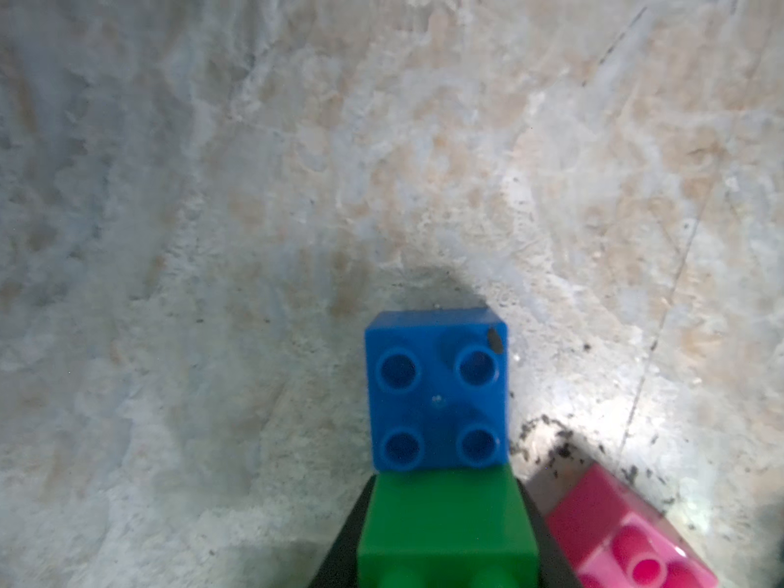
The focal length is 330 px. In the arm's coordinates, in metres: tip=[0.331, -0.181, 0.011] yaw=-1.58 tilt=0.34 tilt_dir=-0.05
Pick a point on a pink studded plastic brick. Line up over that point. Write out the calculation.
Pink studded plastic brick: pixel (624, 534)
Where the gripper would land: (441, 473)
Error right in the image ≈ 0.047 m
Error up in the image ≈ -0.006 m
Image right, in the arm's axes = (cos(yaw), sin(yaw)) = (cos(-1.58), sin(-1.58)) = (-0.009, -1.000)
Image up, in the arm's axes = (-sin(yaw), cos(yaw)) = (1.000, -0.009)
Move = error right · image right + error up · image up = 0.047 · (-0.009, -1.000) + (-0.006) · (1.000, -0.009) = (-0.006, -0.047) m
New position = tip + move = (0.331, -0.181) + (-0.006, -0.047) = (0.325, -0.228) m
Distance to move = √((-0.006)² + (-0.047)²) = 0.047 m
Lined up already (within 0.02 m)? 0.047 ≥ 0.02, so no
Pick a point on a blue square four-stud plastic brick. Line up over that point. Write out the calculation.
Blue square four-stud plastic brick: pixel (438, 390)
Where the gripper would land: (441, 473)
Error right in the image ≈ 0.000 m
Error up in the image ≈ 0.033 m
Image right, in the arm's axes = (cos(yaw), sin(yaw)) = (cos(-1.58), sin(-1.58)) = (-0.009, -1.000)
Image up, in the arm's axes = (-sin(yaw), cos(yaw)) = (1.000, -0.009)
Move = error right · image right + error up · image up = 0.000 · (-0.009, -1.000) + 0.033 · (1.000, -0.009) = (0.033, 0.000) m
New position = tip + move = (0.331, -0.181) + (0.033, 0.000) = (0.364, -0.181) m
Distance to move = √(0.033² + 0.000²) = 0.033 m
Lined up already (within 0.02 m)? 0.033 ≥ 0.02, so no
